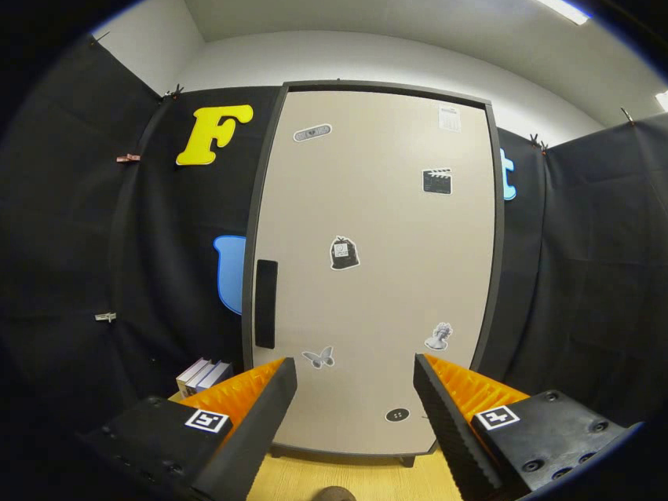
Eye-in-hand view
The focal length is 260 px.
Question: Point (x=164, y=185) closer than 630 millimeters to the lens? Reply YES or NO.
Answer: NO

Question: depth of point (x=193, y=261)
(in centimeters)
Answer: It's about 85.6 centimeters away.

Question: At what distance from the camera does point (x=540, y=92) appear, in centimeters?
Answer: Approximately 107.2 centimeters.

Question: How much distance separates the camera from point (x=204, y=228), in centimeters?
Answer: Point (x=204, y=228) sits about 85.3 centimeters away.

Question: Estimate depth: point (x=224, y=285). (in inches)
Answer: The camera is 33.3 inches from point (x=224, y=285).

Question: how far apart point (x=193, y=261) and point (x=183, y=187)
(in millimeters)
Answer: Roughly 327 millimeters.

